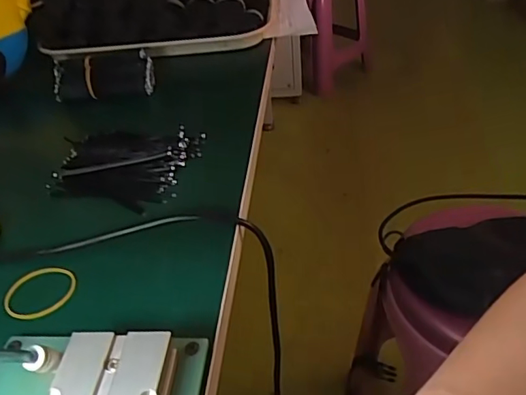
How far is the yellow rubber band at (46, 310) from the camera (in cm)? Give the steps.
Endpoints: (4, 310), (75, 275)
Actual size ≈ 5.3 cm
Size in pixels = √((75 − 4)² + (310 − 275)²) = 79 px
Focal length ≈ 520 px
Depth = focal length × actual size / size in pixels = 520 × 5.3 / 79 = 34.9 cm
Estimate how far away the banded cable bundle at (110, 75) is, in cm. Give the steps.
Endpoints: (54, 79), (154, 72)
Actual size ≈ 11.3 cm
Size in pixels = √((154 − 54)² + (79 − 72)²) = 100 px
Depth = focal length × actual size / size in pixels = 520 × 11.3 / 100 = 58.8 cm
